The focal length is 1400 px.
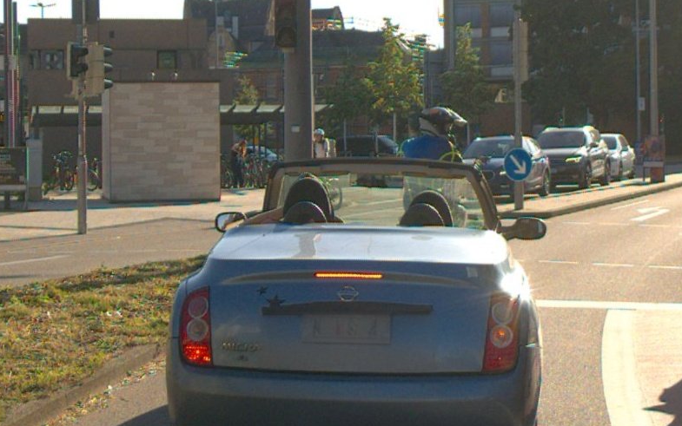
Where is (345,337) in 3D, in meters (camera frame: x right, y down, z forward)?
(0.02, 0.49, 5.90)

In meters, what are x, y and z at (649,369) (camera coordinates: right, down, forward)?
(2.07, 1.00, 9.47)

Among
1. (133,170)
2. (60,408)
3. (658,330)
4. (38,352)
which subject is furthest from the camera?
(133,170)

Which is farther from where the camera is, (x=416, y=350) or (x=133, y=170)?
(x=133, y=170)

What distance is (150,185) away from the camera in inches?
1357

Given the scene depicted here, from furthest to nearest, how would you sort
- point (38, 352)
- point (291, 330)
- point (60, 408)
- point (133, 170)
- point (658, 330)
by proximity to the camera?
point (133, 170)
point (658, 330)
point (38, 352)
point (60, 408)
point (291, 330)

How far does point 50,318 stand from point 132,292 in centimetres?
167

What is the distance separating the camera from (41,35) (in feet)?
232

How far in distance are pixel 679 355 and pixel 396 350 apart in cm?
489

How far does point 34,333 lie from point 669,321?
542 centimetres

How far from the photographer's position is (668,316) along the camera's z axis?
485 inches

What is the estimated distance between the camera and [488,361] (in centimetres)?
578

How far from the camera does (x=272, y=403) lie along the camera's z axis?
18.8 ft

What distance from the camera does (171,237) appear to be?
23346mm

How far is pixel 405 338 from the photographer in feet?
19.0

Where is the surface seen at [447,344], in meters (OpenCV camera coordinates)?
(0.44, 0.51, 5.79)

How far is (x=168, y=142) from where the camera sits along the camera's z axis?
34.5 meters

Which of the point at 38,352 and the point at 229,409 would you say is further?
the point at 38,352

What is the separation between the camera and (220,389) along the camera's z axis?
5.80 meters

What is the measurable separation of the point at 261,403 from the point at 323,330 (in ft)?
1.26

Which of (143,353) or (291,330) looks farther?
(143,353)

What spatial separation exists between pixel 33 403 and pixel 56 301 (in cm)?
415

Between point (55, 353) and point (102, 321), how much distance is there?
1.20 m
